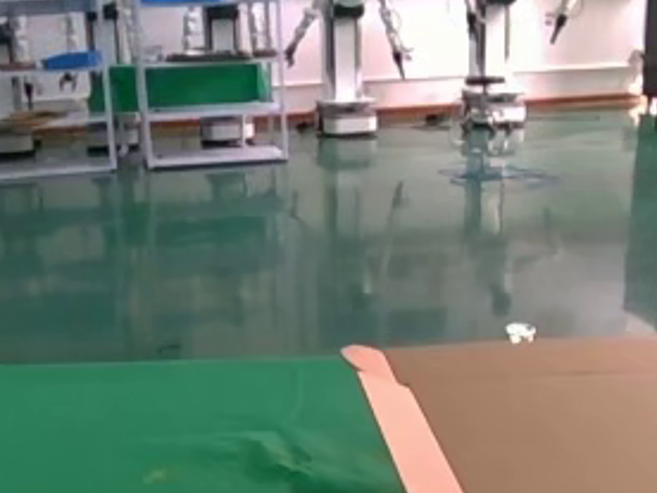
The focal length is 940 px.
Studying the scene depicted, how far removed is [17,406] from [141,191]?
12.934ft

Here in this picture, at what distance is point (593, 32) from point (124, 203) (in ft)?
11.502

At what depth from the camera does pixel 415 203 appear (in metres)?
4.340

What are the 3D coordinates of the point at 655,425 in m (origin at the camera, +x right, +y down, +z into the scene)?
(0.208, 0.115, 0.628)

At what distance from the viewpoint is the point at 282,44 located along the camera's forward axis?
5.889 meters

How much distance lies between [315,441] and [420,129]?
17.685 ft

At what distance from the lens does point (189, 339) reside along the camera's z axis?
2.871 metres

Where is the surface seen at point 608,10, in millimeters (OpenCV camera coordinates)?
(1761, -1501, 6336)

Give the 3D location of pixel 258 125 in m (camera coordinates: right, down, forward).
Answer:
(-0.435, -0.734, 5.707)

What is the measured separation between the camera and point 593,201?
14.363 feet

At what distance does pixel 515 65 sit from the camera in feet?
20.680

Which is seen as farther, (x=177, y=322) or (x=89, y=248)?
(x=89, y=248)

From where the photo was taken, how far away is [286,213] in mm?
4228

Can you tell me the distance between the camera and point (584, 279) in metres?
3.389

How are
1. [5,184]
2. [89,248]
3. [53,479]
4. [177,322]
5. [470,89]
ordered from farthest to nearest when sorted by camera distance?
[470,89] → [5,184] → [89,248] → [177,322] → [53,479]

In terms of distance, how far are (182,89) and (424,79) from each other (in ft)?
5.880

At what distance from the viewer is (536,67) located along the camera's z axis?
6357 millimetres

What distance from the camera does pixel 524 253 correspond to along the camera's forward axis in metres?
3.664

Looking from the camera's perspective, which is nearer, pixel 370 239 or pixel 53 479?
pixel 53 479

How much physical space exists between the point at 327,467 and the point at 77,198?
409.2 cm

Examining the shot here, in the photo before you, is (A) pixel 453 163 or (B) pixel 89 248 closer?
(B) pixel 89 248

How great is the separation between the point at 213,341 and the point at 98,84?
9.072ft

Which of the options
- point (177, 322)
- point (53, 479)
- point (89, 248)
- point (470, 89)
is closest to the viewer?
point (53, 479)
